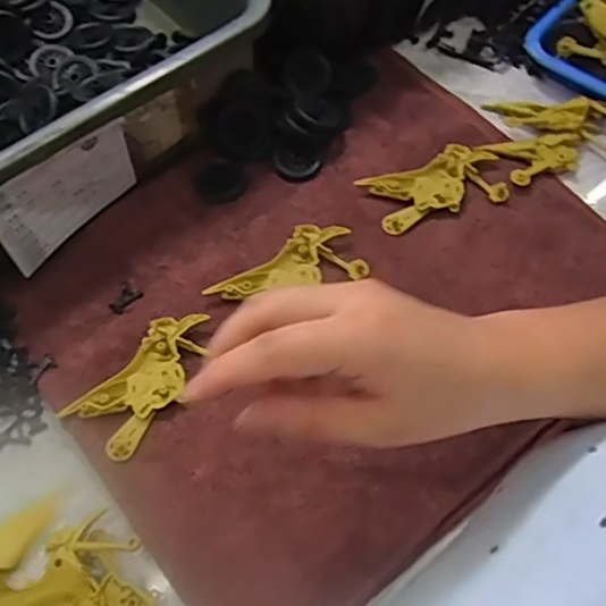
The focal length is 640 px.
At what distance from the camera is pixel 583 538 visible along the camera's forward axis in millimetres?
253

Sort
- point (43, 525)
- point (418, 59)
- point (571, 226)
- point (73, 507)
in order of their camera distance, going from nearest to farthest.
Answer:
1. point (43, 525)
2. point (73, 507)
3. point (571, 226)
4. point (418, 59)

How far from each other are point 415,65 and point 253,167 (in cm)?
17.7

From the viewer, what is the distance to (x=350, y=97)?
1.701 feet

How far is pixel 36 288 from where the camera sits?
0.440 meters

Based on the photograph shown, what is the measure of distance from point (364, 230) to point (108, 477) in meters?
0.240

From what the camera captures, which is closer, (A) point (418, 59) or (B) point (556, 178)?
(B) point (556, 178)

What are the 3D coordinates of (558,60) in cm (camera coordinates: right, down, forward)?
(20.8, -19.6, 51.8)

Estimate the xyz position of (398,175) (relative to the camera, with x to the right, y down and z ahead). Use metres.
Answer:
(0.071, -0.095, 0.476)

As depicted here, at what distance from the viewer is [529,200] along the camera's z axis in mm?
479

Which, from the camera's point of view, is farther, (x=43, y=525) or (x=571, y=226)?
(x=571, y=226)

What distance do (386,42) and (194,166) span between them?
0.686ft

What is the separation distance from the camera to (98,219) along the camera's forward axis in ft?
1.518

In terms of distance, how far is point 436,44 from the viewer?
56.1cm

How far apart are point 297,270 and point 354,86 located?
178 millimetres

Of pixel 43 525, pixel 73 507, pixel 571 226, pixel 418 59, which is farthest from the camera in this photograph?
pixel 418 59

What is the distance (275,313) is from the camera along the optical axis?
10.43 inches

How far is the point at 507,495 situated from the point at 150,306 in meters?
0.253

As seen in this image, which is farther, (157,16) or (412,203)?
(157,16)

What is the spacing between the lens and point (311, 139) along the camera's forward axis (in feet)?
1.588

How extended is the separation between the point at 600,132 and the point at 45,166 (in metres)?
0.419

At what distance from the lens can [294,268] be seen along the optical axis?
44.5 centimetres

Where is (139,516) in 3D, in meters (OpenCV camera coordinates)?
(-0.096, 0.125, 0.374)
